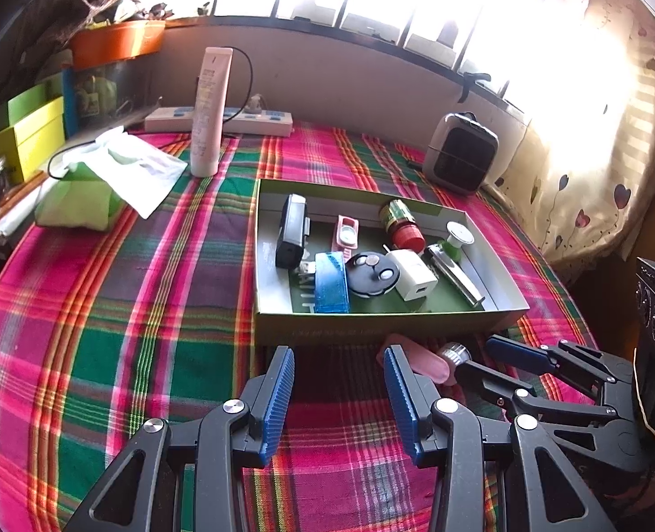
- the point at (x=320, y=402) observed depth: 15 centimeters.
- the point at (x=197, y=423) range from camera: 7 centimeters.
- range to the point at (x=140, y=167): 23 centimeters.
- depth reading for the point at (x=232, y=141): 36 centimeters.
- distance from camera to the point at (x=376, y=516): 10 centimeters.
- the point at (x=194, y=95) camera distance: 48 centimeters.
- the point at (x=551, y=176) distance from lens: 47 centimeters.
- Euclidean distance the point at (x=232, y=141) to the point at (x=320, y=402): 37 centimeters.
